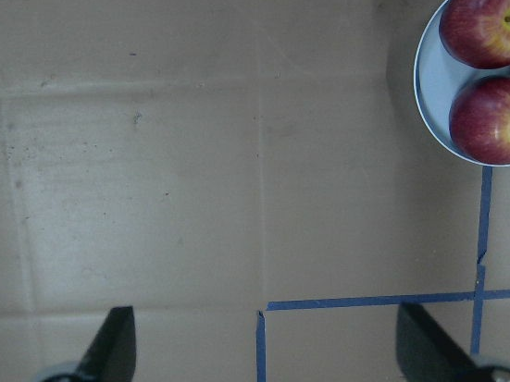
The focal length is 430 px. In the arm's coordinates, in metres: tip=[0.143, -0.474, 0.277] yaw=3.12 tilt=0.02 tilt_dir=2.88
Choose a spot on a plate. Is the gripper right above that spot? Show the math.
Plate: pixel (440, 76)
Going straight down, the gripper lands at: (240, 189)
Offset right in the image ≈ 0.193 m
Offset up in the image ≈ 0.107 m
Image right, in the arm's axes = (cos(yaw), sin(yaw)) = (cos(3.12), sin(3.12)) = (-1.000, 0.022)
Image up, in the arm's axes = (-sin(yaw), cos(yaw)) = (-0.022, -1.000)
Move = offset right × image right + offset up × image up = 0.193 × (-1.000, 0.022) + 0.107 × (-0.022, -1.000) = (-0.195, -0.103) m
Goal = tip + move = (0.143, -0.474) + (-0.195, -0.103) = (-0.052, -0.577) m
Length of the move = √((-0.195)² + (-0.103)²) = 0.221 m
Lined up (within 0.02 m)? 0.221 ≥ 0.02, so no
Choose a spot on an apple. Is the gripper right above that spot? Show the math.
Apple: pixel (483, 16)
Going straight down, the gripper lands at: (240, 189)
Offset right in the image ≈ 0.195 m
Offset up in the image ≈ 0.148 m
Image right, in the arm's axes = (cos(yaw), sin(yaw)) = (cos(3.12), sin(3.12)) = (-1.000, 0.022)
Image up, in the arm's axes = (-sin(yaw), cos(yaw)) = (-0.022, -1.000)
Move = offset right × image right + offset up × image up = 0.195 × (-1.000, 0.022) + 0.148 × (-0.022, -1.000) = (-0.198, -0.144) m
Goal = tip + move = (0.143, -0.474) + (-0.198, -0.144) = (-0.055, -0.618) m
Length of the move = √((-0.198)² + (-0.144)²) = 0.245 m
Lined up (within 0.02 m)? 0.245 ≥ 0.02, so no
